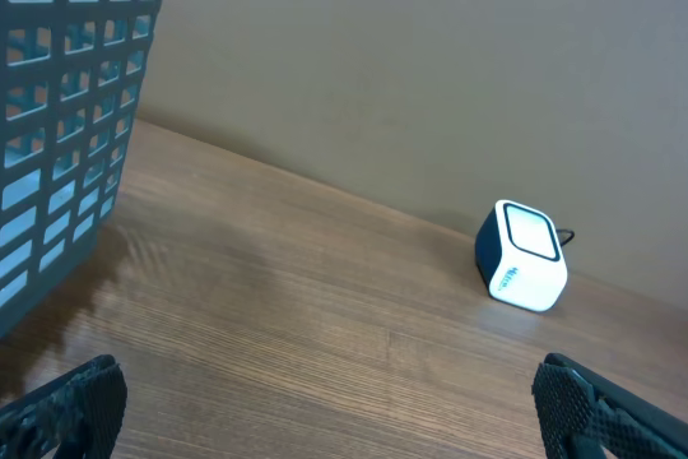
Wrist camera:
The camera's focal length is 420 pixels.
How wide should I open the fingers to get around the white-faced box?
About 0.117 m
